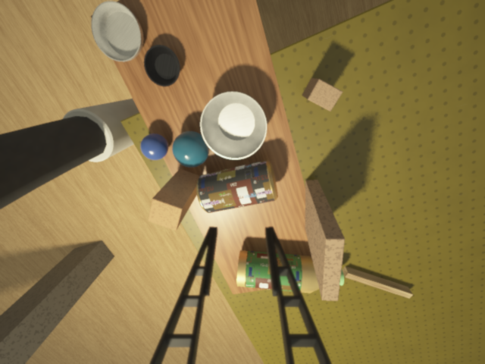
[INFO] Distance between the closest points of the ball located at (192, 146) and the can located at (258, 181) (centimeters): 2
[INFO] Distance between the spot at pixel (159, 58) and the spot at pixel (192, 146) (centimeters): 14
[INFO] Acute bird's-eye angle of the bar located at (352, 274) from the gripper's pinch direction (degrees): 18
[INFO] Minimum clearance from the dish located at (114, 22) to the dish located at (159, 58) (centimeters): 1
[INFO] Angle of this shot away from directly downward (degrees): 26
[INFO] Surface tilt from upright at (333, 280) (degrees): 90
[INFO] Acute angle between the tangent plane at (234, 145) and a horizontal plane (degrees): 52
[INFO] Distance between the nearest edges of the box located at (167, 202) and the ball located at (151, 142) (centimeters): 3
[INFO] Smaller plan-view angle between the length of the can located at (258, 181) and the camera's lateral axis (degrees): 16
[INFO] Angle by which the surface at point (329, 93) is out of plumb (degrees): 90
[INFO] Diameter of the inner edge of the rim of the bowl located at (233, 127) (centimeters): 9
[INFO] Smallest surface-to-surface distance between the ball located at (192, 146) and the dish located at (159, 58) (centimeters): 7
